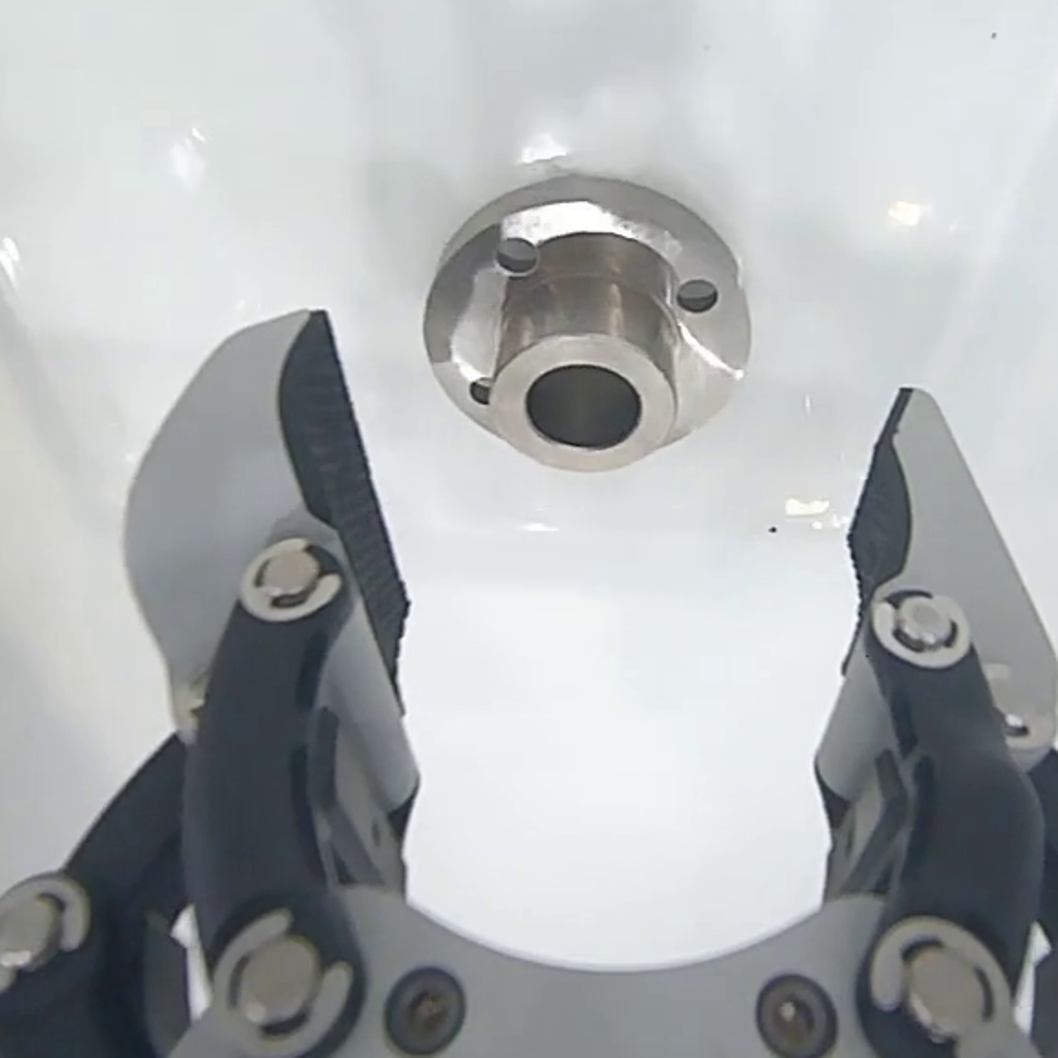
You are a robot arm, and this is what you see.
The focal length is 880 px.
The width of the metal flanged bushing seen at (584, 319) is 2.1 inches.
